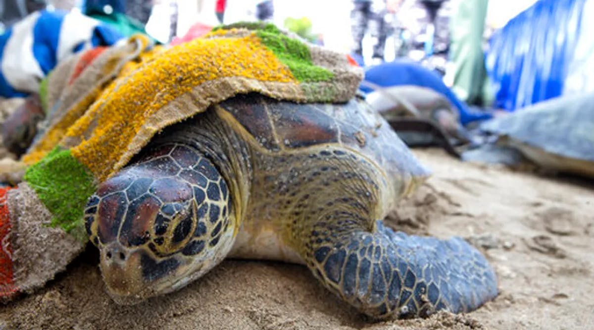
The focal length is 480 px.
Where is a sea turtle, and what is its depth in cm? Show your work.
Pixel: (280, 209)
Edges: (99, 185), (485, 259)
Apparent size = √((485 − 99)² + (259 − 185)²) = 393 px
True size ≈ 41.0 cm
Depth = focal length × true size ÷ apparent size = 480 × 41.0 ÷ 393 = 50.1 cm
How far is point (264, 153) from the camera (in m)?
0.511
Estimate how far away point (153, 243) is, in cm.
39.2
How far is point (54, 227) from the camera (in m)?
0.467
